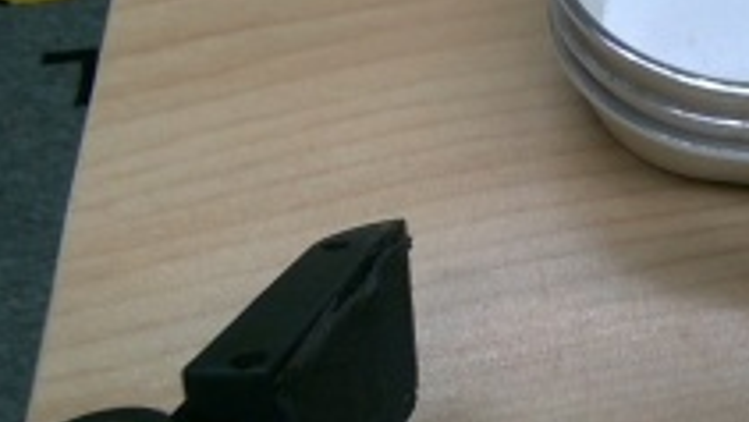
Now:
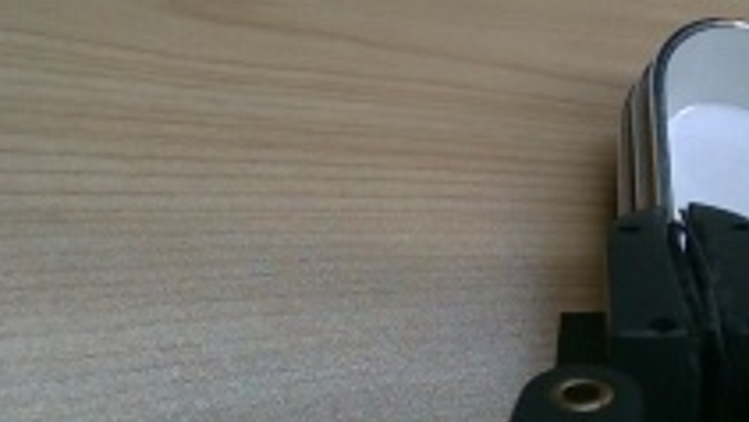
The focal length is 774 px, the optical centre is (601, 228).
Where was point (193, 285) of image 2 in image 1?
out of view
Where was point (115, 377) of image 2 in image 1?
out of view
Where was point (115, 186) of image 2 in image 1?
out of view
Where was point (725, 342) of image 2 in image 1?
on the gripper
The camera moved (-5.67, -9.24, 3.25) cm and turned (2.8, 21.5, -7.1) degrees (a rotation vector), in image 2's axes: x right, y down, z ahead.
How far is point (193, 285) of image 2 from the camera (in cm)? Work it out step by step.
Match in image 1: out of view, so can't triangulate
Depth by eye ≈ 11.4 cm
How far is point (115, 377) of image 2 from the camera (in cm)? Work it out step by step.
Match in image 1: out of view, so can't triangulate
Depth by eye ≈ 10.3 cm
